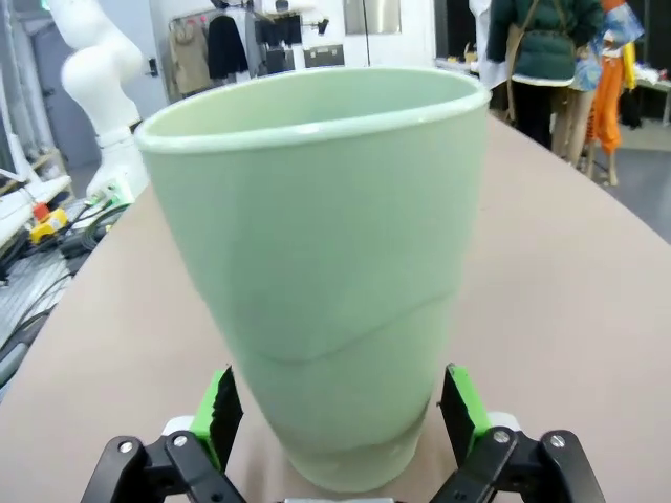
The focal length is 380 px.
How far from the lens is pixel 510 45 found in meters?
1.470

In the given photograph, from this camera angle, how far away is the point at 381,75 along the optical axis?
0.112 metres

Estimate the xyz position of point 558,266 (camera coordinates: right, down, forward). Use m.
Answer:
(0.174, 0.001, 0.268)

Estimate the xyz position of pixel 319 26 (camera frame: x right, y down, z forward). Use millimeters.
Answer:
(-34, -435, 599)

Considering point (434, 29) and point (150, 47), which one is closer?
point (150, 47)

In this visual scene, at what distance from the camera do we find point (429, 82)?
103mm

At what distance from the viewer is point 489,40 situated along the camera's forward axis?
5.167 feet

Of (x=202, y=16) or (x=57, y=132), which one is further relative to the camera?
(x=57, y=132)

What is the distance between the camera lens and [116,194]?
0.743 meters

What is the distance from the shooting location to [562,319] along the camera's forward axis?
0.223m

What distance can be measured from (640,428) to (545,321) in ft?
0.319

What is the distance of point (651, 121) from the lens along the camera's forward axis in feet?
12.220

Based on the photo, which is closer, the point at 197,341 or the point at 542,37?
the point at 197,341

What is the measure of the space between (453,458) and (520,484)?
83 millimetres

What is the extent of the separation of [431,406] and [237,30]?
398.8 cm

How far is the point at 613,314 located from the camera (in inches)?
8.54

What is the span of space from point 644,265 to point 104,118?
0.912 meters
